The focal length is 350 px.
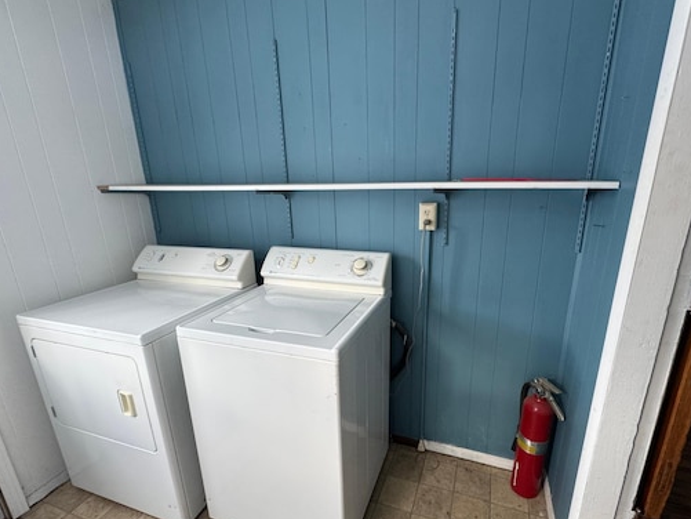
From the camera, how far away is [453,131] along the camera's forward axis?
1.51 metres

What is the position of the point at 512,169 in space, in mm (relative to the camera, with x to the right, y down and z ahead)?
(708, -375, 1453)

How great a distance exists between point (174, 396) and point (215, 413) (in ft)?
0.68

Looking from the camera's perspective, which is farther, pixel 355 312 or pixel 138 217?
pixel 138 217

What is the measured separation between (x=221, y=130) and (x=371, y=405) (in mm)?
1572

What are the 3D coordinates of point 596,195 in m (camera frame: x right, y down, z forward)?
(0.95, -0.24, 1.27)

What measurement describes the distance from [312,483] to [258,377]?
45 centimetres

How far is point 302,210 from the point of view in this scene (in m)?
1.84

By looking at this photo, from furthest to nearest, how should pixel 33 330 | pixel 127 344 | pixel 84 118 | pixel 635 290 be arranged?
pixel 84 118 → pixel 33 330 → pixel 127 344 → pixel 635 290

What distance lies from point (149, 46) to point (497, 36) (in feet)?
5.69

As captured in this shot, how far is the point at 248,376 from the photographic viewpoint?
1.21 m

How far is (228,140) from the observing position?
1929 mm

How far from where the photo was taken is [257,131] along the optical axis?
185 centimetres

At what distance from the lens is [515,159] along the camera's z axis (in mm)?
1444

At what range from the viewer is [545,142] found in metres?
1.39

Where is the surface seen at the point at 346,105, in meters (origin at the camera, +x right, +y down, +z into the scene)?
(0.02, -0.70, 1.66)

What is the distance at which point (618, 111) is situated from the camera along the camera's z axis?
3.74 feet

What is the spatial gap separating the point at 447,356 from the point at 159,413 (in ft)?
4.20

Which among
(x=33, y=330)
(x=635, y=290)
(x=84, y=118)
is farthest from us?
(x=84, y=118)

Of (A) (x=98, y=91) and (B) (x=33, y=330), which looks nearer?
(B) (x=33, y=330)

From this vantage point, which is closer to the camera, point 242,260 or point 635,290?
point 635,290

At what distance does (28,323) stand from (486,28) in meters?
2.20

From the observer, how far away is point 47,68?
1.77m
